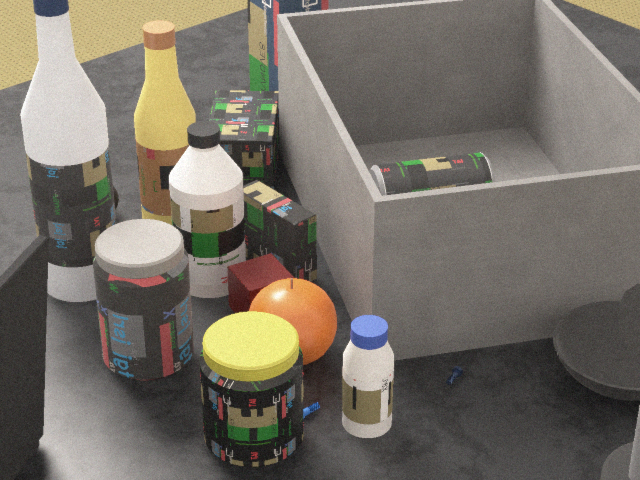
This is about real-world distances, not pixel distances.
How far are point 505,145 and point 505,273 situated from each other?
38.5 cm

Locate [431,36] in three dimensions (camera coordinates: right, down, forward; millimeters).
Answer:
(124, -226, 1500)

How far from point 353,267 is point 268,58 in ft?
1.273

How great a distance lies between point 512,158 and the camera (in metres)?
1.528

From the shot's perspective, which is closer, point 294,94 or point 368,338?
point 368,338

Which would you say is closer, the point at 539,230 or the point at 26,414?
the point at 26,414

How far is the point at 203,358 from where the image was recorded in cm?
108.1

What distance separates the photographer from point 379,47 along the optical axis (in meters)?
1.492

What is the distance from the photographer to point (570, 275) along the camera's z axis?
121.6 cm

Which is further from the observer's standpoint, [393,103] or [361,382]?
[393,103]

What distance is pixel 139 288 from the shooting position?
44.72 inches

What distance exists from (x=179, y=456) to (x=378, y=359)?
0.601ft

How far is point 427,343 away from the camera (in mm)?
1219

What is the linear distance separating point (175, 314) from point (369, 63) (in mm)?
459

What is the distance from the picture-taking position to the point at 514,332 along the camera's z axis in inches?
48.67

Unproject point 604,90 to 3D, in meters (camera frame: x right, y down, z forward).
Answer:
(0.285, -0.150, 1.354)

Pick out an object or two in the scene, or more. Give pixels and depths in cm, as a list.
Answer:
- box [280, 230]: 129.7 cm
- bottle [160, 120]: 129.8 cm

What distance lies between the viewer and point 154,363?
1.180 m
